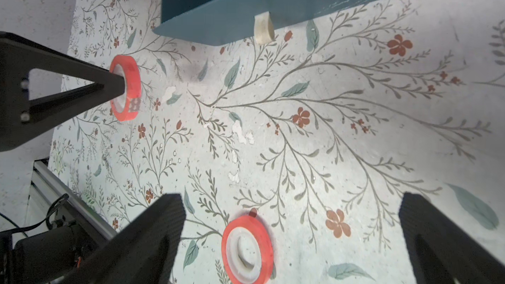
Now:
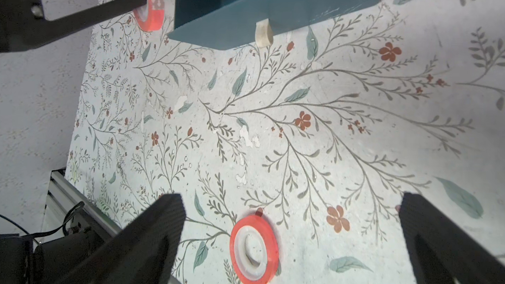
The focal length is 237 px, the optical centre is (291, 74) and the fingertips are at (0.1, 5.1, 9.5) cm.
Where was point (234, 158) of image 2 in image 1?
[226, 154]
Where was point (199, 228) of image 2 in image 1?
[190, 226]
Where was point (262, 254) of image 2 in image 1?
[256, 257]
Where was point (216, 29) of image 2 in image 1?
[209, 23]
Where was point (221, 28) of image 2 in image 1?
[215, 22]
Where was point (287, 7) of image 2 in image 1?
out of view
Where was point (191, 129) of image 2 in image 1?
[180, 122]
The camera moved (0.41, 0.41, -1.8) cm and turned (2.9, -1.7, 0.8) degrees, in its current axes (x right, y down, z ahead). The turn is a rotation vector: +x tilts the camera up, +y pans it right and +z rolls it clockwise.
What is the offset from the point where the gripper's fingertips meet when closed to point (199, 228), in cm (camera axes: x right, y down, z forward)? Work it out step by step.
Match in image 1: (190, 226)
Lens distortion: small
Without the rotation = (190, 226) rotated by (-2.9, 1.7, -0.8) degrees = (197, 243)
Disparity in y = 243 - 228 = 15 px
Pixels from centre = 243 - 74 = 169 px
Depth = (focal length · move down - pixels from centre · move ahead) / disparity = (237 · 0.41 - 169 · (-1.8)) / 15 = (97.17 - (-304.2)) / 15 = 401.37 / 15 = 26.8 cm
Right of the camera ≈ -10.3 cm
Down from the camera ≈ 16.3 cm
Offset = (right, down, depth) - fingertips = (-10.3, 16.3, 26.8) - (0.1, 5.1, 9.5) = (-10.4, 11.2, 17.3) cm
Would the fingertips close on that exact spot? no
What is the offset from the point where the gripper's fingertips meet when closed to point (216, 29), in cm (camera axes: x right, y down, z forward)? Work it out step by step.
Match in image 1: (209, 23)
Lens distortion: small
Without the rotation = (209, 23) rotated by (-2.9, 1.7, -0.8) degrees = (217, 37)
Disparity in y = 37 - 29 = 8 px, too small to triangulate
Estimated depth ≈ 22.2 cm
Right of the camera ≈ -7.0 cm
Down from the camera ≈ -3.9 cm
Offset = (right, down, depth) - fingertips = (-7.0, -3.9, 22.2) - (0.1, 5.1, 9.5) = (-7.1, -9.0, 12.7) cm
Would the fingertips close on that exact spot? no
